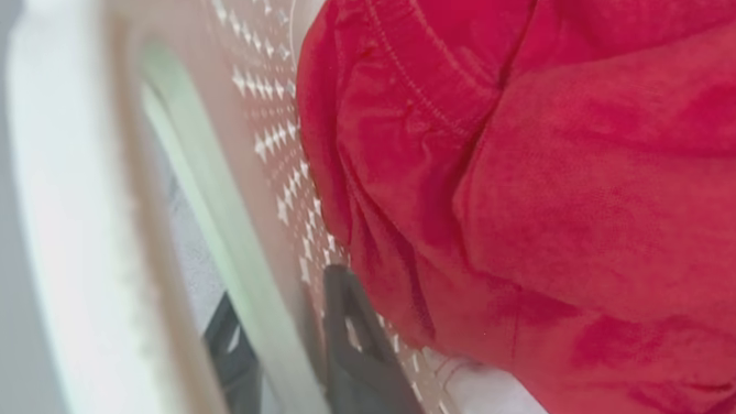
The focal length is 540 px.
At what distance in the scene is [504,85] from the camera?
186mm

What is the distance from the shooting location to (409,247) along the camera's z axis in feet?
0.629

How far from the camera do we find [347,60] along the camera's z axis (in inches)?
7.59

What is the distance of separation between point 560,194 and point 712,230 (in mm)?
43

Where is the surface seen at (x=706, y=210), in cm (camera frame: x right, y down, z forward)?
(9.6, 0.1, 16.3)

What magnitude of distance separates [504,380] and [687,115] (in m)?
0.105

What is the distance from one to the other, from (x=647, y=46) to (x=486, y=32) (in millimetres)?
50

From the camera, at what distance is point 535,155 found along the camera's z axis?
0.170 metres

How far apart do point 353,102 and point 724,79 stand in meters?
0.110

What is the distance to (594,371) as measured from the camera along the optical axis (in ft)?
0.601

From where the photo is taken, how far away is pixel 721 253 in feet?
0.540

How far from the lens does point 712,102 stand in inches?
6.65

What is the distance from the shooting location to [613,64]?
0.571ft

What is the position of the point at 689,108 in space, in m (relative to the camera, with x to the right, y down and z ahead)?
(0.093, -0.028, 0.169)
